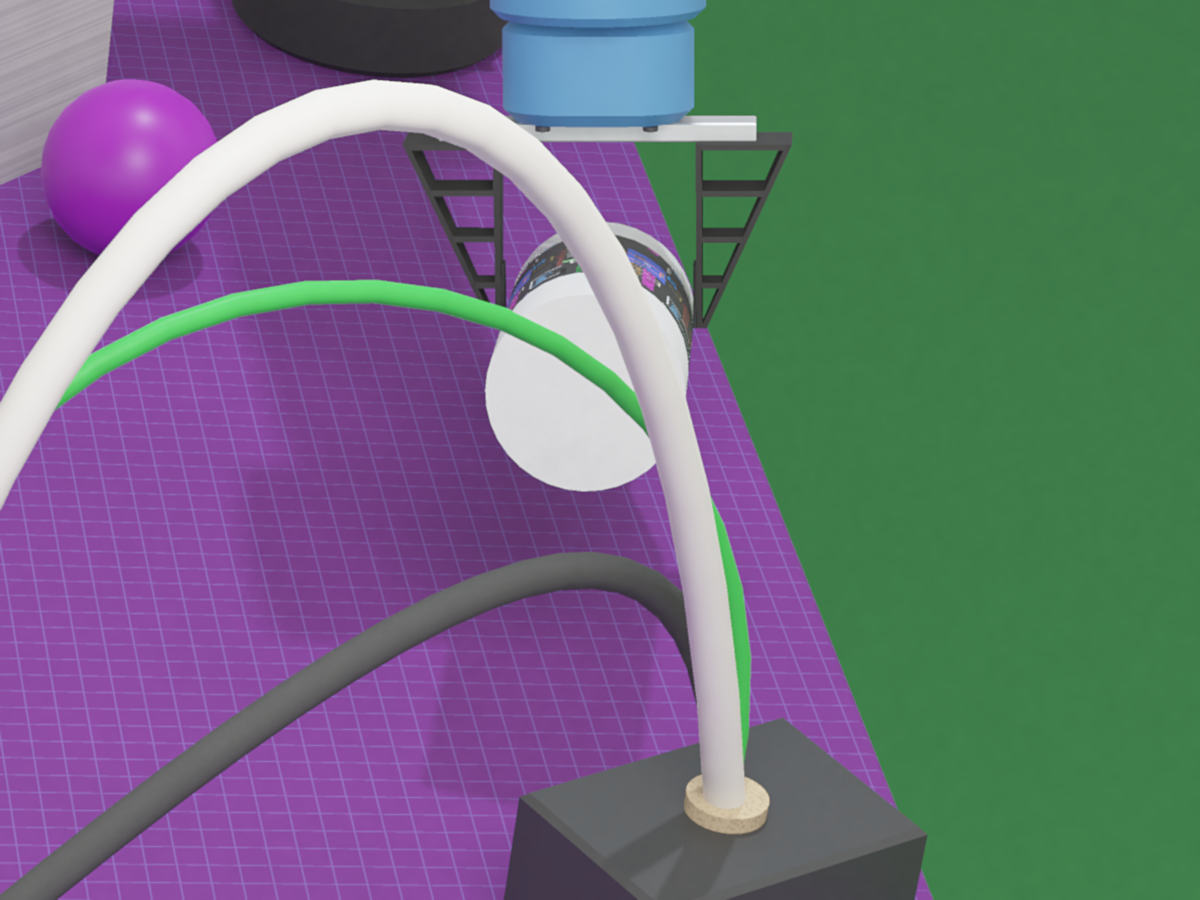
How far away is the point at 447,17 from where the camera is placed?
6.771 ft

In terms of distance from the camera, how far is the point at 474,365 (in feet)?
6.183

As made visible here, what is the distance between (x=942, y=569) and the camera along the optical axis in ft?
11.968

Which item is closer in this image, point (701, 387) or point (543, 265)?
point (543, 265)

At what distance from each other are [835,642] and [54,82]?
1.649 metres

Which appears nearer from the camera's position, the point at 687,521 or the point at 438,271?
the point at 687,521

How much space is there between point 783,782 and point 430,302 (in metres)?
0.240

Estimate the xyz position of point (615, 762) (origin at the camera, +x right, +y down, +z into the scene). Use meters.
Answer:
(0.005, 0.096, 1.677)

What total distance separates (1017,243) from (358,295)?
272.2 cm

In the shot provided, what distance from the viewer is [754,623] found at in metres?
1.760

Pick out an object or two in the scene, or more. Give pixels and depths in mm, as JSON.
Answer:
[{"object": "bottle", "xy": [555, 398], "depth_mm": 1634}]

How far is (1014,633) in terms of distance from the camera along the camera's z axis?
358.8 cm

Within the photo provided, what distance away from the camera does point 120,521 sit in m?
1.762

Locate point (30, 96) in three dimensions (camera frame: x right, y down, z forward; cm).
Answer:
(-20.4, -12.6, 194.8)

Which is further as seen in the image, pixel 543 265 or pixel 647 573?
pixel 543 265

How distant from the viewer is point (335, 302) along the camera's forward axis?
1.388m

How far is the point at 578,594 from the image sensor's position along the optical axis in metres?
1.761

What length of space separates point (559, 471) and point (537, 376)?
0.030 m
